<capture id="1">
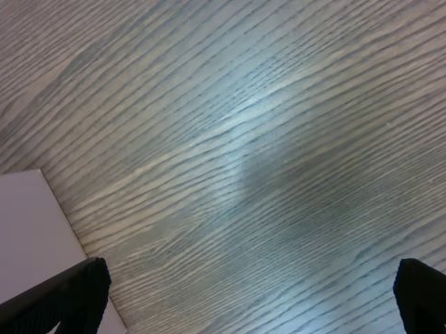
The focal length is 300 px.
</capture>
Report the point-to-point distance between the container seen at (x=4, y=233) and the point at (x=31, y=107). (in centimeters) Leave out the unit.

12.4

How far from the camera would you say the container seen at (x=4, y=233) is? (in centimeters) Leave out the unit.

24.6

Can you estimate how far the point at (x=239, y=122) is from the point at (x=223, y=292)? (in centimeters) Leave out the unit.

16.3

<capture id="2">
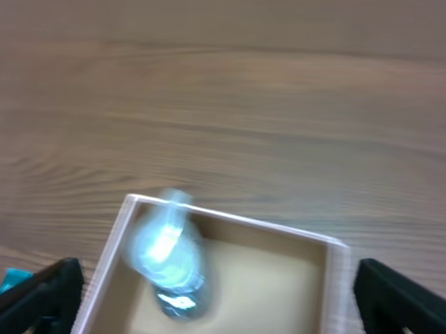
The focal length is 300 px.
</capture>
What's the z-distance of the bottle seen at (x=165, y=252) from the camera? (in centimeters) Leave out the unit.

19.2

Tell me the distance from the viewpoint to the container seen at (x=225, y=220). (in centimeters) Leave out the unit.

27.3

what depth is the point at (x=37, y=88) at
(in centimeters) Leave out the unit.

50.3

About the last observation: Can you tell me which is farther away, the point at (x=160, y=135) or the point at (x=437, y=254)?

point at (x=160, y=135)

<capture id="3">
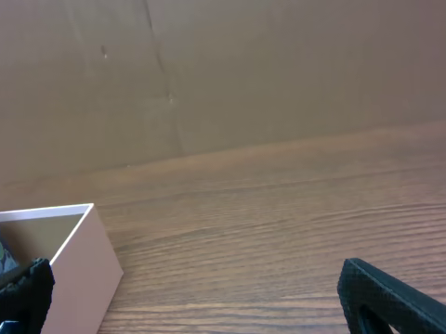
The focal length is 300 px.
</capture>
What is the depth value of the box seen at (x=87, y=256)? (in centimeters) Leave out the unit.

28.4

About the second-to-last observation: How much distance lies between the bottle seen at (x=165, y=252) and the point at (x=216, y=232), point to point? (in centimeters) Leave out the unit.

13.7

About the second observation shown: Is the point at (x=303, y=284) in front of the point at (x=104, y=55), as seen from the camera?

yep

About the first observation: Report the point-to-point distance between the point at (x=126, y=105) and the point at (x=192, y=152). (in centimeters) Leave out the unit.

7.5

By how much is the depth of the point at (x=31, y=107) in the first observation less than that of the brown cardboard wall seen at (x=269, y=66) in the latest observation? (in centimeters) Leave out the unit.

25.1

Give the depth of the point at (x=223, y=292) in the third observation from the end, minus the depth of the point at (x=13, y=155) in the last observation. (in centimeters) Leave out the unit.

-33.9

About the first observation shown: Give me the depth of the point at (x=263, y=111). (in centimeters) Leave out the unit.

26.4

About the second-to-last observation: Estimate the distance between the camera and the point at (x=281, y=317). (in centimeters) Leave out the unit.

31.4

